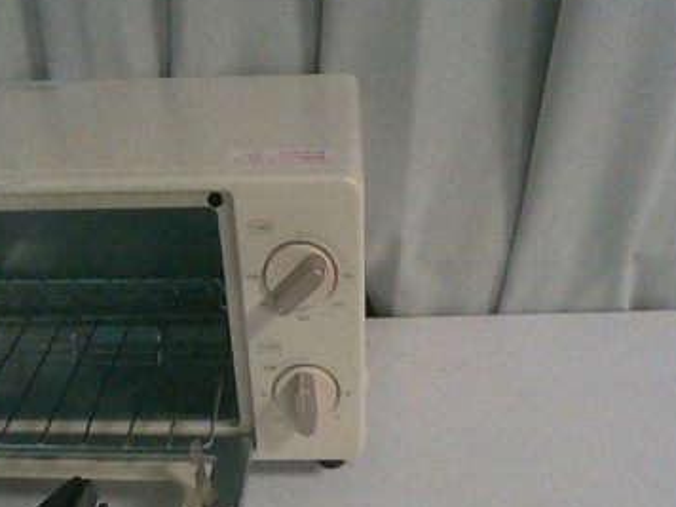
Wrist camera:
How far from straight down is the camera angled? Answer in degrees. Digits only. 63
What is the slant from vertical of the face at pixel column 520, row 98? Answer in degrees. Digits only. 1
